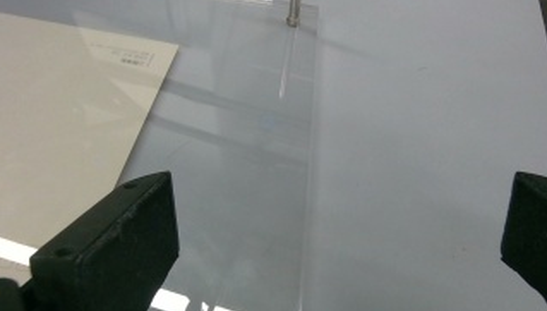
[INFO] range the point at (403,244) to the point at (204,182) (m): 0.083
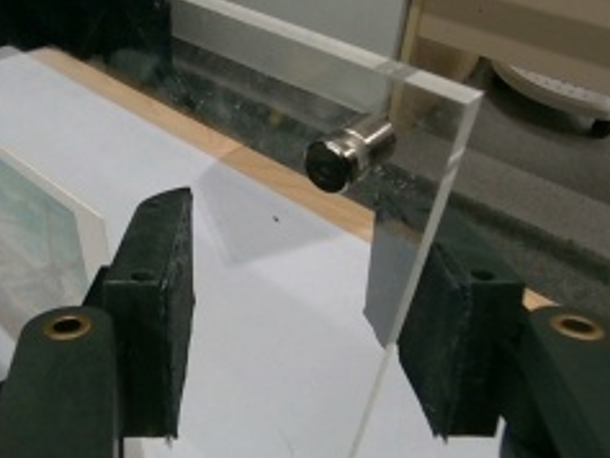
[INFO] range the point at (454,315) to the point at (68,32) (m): 0.107
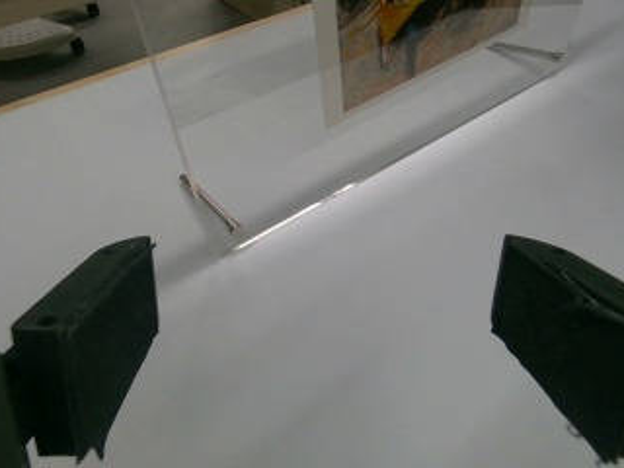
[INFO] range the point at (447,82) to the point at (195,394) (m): 0.302
